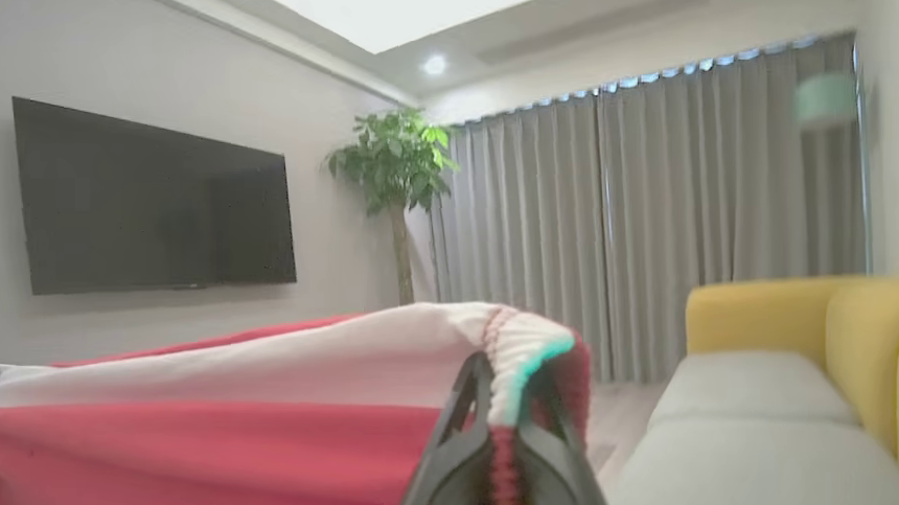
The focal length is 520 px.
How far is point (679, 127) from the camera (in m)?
3.40
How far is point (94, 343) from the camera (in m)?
2.06
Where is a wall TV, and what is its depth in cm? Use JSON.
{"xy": [155, 210], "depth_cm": 222.2}
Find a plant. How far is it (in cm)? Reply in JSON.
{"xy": [393, 169], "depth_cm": 326.4}
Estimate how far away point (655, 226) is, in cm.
351.7
